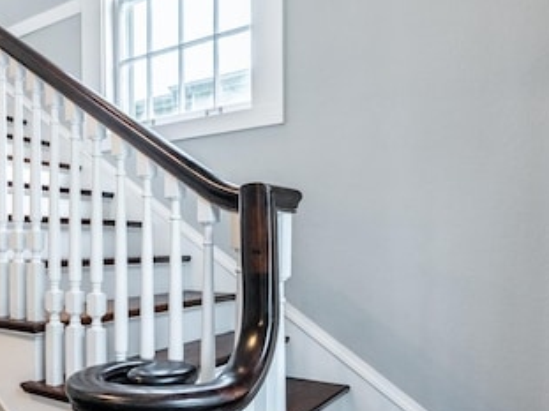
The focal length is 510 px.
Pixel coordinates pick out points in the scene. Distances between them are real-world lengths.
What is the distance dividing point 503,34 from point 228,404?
1663 mm

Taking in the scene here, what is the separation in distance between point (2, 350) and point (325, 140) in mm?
1459

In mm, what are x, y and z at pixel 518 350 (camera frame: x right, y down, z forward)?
(803, 497, 1857)

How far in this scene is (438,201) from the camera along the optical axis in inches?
79.0

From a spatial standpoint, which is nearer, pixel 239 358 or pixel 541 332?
pixel 239 358

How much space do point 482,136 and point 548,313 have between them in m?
0.63

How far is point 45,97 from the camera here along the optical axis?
1516mm

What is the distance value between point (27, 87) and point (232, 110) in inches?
40.3

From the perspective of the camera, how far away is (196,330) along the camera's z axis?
1938 millimetres

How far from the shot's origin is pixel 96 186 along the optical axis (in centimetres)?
132

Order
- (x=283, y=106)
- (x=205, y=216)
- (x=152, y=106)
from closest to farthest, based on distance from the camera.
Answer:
(x=205, y=216), (x=283, y=106), (x=152, y=106)

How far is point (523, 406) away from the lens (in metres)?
1.84

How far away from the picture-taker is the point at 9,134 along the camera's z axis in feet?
8.36

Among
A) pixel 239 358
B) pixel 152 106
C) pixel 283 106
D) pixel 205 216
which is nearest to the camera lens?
pixel 239 358

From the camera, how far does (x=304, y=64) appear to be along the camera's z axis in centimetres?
225

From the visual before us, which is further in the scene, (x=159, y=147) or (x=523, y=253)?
(x=523, y=253)

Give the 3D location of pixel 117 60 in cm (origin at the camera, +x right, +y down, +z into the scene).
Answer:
(-86, -78, 276)

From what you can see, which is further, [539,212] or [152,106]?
[152,106]

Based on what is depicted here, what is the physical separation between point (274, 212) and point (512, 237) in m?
1.16

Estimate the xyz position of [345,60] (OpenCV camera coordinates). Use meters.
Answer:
(0.26, -0.57, 2.18)

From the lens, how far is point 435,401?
1957 millimetres

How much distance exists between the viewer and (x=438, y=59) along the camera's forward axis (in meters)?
2.04

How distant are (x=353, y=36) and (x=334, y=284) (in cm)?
99
